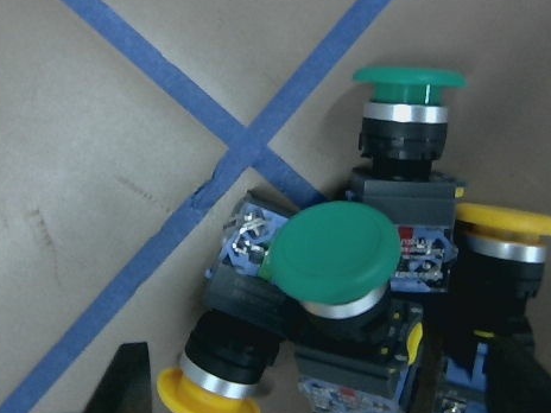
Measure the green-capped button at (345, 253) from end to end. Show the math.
True span ≈ 3.8 cm
Edge pixels: (270, 253), (399, 253)
Apparent span = 399 - 270 = 129 px
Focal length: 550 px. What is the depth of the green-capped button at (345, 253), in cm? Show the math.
Depth = focal length * true span / apparent span = 550 * 3.8 / 129 = 16.2 cm
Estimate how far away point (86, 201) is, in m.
0.212
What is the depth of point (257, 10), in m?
0.210
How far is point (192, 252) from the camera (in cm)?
21.5
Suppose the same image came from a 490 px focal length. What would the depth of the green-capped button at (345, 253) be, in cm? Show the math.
Depth = focal length * true span / apparent span = 490 * 3.8 / 129 = 14.4 cm
